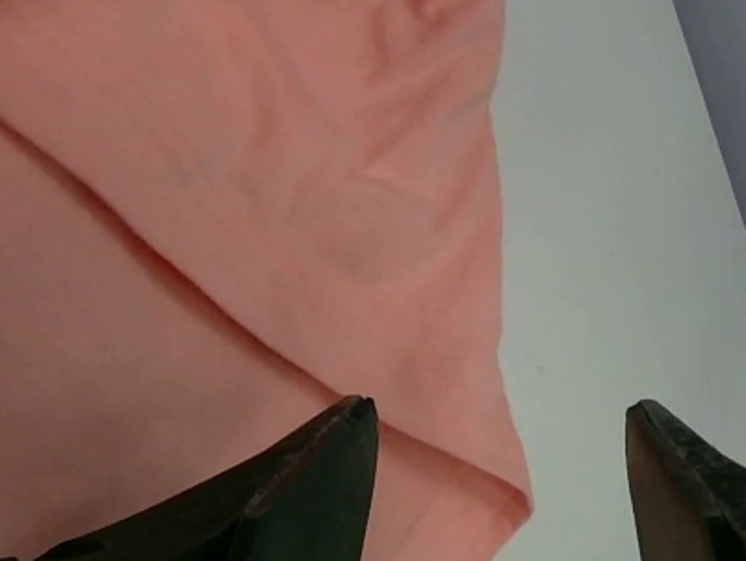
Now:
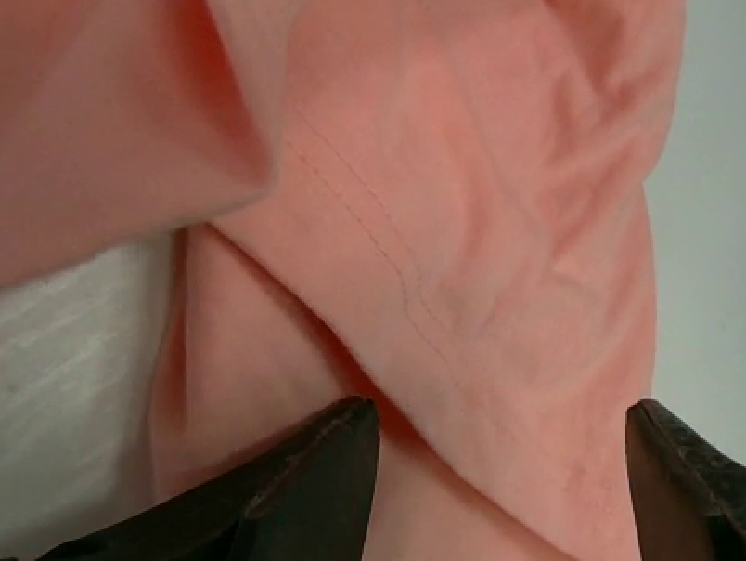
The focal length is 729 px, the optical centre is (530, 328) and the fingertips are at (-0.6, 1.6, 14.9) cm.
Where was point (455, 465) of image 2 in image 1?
[259, 334]
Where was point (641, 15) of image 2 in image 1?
out of view
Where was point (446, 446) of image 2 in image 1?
[247, 316]
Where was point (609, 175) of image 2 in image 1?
[430, 91]
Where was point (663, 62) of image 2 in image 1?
out of view
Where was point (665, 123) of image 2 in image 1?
[495, 44]
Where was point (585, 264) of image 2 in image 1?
[407, 171]
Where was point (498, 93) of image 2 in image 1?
[302, 16]
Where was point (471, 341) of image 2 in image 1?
[271, 226]
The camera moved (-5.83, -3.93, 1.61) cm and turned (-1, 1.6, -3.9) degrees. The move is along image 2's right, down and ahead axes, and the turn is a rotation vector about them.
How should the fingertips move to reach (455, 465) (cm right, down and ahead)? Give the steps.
Same point in image 1: (259, 334)
Lens distortion: small
Without the rotation = (259, 334) rotated by (1, -1.6, 3.9) degrees = (236, 302)
Parallax in x = 236 - 455 = -219 px
Pixels from centre = 236 - 530 = -294 px
Depth = (focal length * move right - pixels from centre * move ahead) / parallax = (729 * (-5.83) - (-294) * 1.61) / (-219) = (-4250.07 - (-473.34)) / (-219) = -3776.73 / (-219) = 17.2 cm
Right of the camera = (x - centre x) * depth / focal length = (455 - 530) * 17.2 / 729 = -1.8 cm
Down from the camera = (y - centre y) * depth / focal length = (465 - 328) * 17.2 / 729 = 3.2 cm
From the fingertips = (right, down, depth) - fingertips = (-1.8, 3.2, 17.2) - (-0.6, 1.6, 14.9) = (-1.2, 1.6, 2.3) cm
Would closing now pinch that exact spot? no
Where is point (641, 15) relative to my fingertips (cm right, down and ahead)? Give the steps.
Same point in image 1: out of view, so can't triangulate
Estimated depth ~ 22.0 cm
Right of the camera = (x - centre x) * depth / focal length = (641 - 530) * 22.0 / 729 = 3.3 cm
Down from the camera = (y - centre y) * depth / focal length = (15 - 328) * 22.0 / 729 = -9.4 cm
From the fingertips = (right, down, depth) - fingertips = (3.3, -9.4, 22.0) - (-0.6, 1.6, 14.9) = (3.9, -11.0, 7.1) cm
Would closing now pinch that exact spot? no
